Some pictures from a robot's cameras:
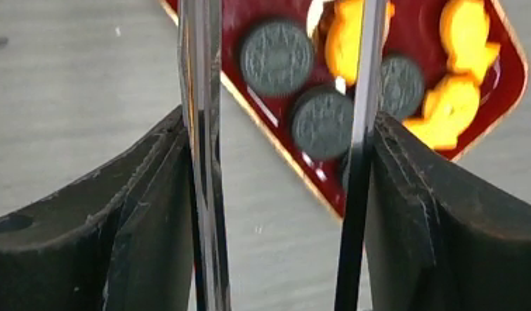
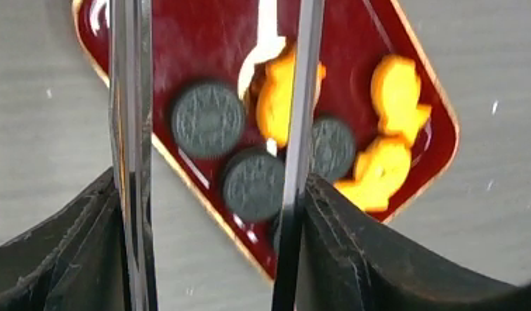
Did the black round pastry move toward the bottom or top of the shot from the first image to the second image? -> bottom
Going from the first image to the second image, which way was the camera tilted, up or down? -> up
